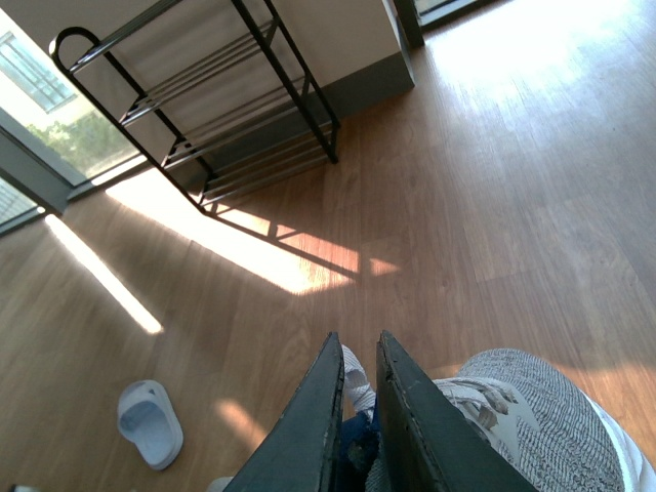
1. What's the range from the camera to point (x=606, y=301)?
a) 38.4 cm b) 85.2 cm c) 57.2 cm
c)
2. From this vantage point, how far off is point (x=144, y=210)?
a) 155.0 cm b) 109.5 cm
a)
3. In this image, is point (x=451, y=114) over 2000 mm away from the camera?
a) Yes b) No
b)
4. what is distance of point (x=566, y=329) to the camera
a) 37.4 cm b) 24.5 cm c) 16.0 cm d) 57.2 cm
d)
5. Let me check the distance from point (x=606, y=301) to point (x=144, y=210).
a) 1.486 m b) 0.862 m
a)
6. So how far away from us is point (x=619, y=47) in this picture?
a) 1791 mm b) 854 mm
b)
